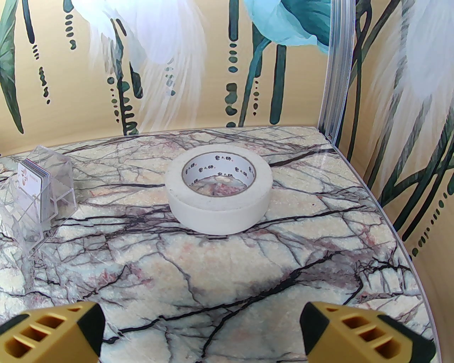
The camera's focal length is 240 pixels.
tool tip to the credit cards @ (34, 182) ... 246 mm
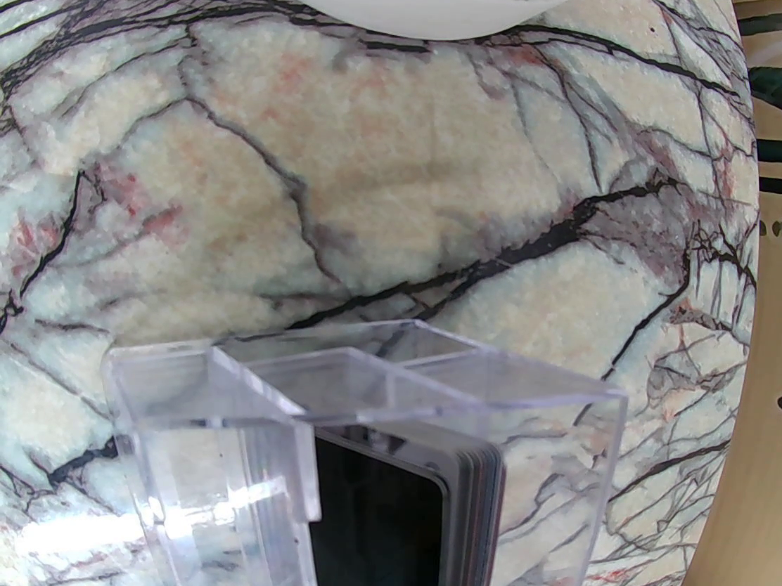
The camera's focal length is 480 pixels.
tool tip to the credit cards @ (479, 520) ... 21 mm
